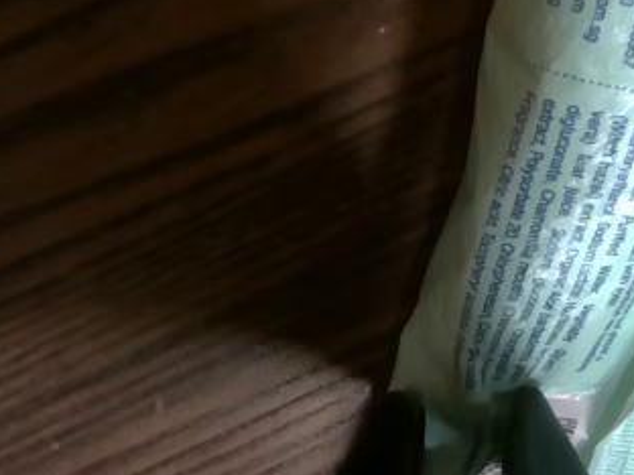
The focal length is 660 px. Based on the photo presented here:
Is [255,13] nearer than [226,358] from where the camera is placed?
Yes

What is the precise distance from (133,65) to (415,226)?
4.1 cm

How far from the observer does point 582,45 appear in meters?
0.061

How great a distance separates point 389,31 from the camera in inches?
3.08

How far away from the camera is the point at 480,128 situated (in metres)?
0.076

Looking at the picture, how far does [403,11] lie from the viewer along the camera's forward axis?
0.253 ft

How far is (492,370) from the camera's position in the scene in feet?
0.277

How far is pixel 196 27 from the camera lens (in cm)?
7.7

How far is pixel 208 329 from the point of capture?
9.7cm

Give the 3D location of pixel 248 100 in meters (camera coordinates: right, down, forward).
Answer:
(-0.008, -0.017, 0.081)

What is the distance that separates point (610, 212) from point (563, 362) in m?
0.023

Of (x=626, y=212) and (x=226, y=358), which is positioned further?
(x=226, y=358)

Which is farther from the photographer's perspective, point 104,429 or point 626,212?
point 104,429

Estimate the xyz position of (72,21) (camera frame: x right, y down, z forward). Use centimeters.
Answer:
(-2.6, -2.3, 7.6)

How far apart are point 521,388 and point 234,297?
4.1cm

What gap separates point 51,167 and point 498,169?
0.052m

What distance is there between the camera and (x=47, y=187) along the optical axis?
0.085 meters

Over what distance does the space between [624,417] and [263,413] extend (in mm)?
53

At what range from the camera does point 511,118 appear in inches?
2.73

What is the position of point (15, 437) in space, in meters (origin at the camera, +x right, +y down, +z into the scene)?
(-0.041, 0.027, 0.103)

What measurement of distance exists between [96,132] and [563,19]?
0.179 ft
